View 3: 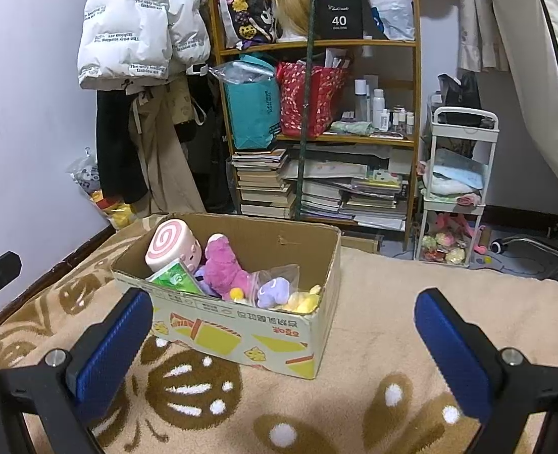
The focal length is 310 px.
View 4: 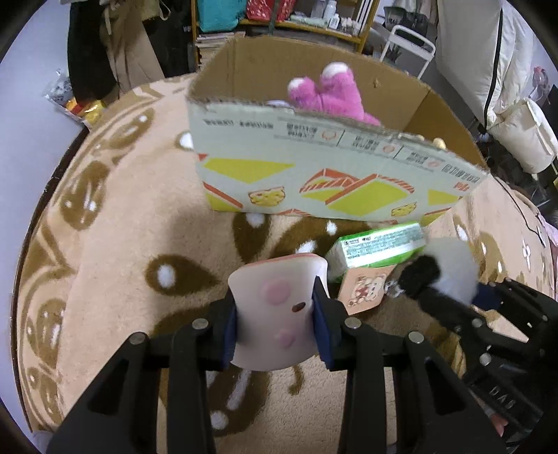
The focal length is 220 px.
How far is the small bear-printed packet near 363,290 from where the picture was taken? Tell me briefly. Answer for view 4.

Roughly 140 mm from the viewpoint.

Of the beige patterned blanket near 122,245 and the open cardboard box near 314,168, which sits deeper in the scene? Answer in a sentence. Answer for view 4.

My answer is the beige patterned blanket.

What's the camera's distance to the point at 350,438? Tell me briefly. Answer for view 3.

Maybe 253 mm.

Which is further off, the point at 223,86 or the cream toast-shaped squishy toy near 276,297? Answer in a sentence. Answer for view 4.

The point at 223,86 is the farther one.

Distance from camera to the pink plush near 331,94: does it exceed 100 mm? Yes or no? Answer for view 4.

Yes.

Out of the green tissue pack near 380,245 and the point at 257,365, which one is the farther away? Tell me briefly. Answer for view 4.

The green tissue pack near 380,245.

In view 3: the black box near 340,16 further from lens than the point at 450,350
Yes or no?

Yes.

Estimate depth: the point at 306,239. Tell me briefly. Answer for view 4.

Maybe 189 mm.

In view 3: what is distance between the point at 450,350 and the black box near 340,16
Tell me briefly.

About 995 mm apart.

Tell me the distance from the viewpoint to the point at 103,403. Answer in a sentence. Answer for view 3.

The camera is 66 mm from the point at 103,403.

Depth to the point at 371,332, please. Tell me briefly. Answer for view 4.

70 mm, roughly.

